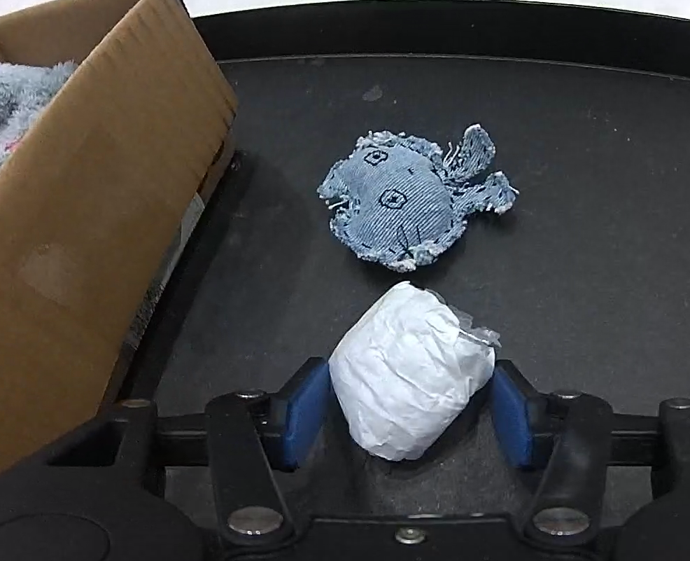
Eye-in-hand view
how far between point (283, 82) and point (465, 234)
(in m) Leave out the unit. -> 0.146
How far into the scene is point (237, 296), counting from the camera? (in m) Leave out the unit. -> 0.205
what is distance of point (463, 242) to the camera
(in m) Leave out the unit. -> 0.189
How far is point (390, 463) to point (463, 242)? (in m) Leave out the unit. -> 0.085
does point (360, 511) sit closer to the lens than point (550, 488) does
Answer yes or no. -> no
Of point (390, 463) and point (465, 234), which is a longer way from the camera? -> point (465, 234)
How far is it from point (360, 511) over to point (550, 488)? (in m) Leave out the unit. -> 0.101
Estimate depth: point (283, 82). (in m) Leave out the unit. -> 0.271
